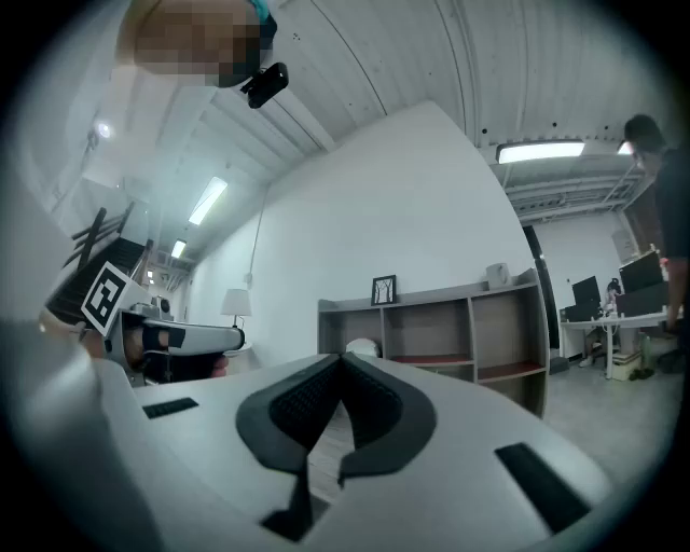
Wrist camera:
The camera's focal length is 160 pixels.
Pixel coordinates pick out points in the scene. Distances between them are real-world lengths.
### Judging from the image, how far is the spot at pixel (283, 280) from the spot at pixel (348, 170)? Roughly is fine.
roughly 994 millimeters

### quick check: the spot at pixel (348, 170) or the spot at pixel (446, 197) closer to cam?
Pretty sure it's the spot at pixel (446, 197).

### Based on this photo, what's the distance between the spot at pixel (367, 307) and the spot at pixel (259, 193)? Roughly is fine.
Somewhere around 2344 millimeters.

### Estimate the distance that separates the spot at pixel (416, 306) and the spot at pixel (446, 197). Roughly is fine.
That's roughly 563 millimeters.

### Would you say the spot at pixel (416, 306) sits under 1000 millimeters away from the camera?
Yes

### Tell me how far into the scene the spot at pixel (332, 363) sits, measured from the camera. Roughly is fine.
The depth is 96 millimeters.

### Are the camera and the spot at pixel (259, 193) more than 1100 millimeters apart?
Yes

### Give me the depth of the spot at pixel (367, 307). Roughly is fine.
Roughly 638 millimeters.

